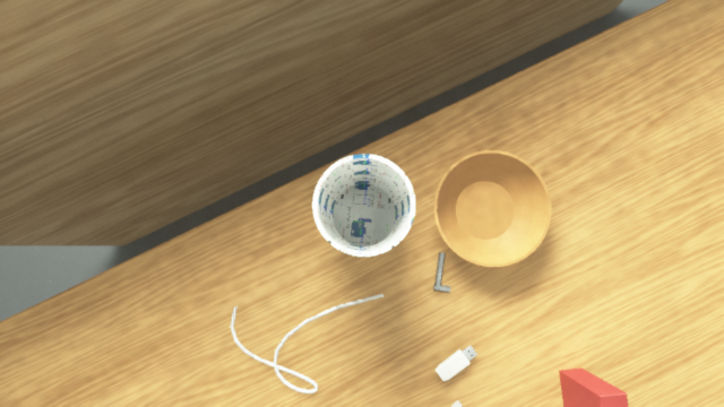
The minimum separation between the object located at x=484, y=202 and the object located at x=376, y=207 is 3.3 cm.
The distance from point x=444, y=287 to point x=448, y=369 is 8.8 cm.
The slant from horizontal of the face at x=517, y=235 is 45 deg.
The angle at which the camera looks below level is 85 deg.
